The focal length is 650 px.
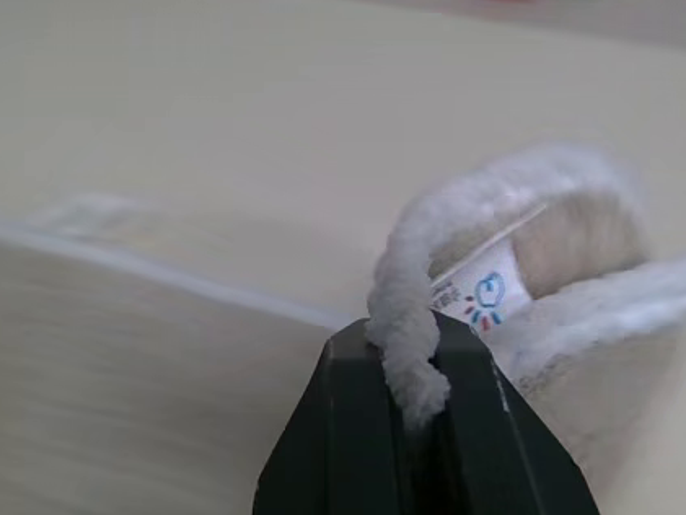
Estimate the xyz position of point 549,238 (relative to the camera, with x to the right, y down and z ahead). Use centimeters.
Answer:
(4.0, -0.4, 12.6)

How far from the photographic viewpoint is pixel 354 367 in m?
0.07

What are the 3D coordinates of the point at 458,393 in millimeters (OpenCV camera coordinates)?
(12, 14, 68)

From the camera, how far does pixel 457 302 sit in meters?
0.12

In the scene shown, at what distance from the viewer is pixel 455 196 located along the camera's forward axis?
0.12 metres

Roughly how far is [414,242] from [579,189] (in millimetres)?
42

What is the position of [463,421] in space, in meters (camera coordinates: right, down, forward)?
(0.012, 0.017, 0.065)

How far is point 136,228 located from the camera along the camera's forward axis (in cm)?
23.3

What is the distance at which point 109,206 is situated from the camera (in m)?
0.24

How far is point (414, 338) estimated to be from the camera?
76mm

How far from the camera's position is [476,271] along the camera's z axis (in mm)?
117

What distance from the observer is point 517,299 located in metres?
0.12

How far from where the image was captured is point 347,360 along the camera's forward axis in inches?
2.95
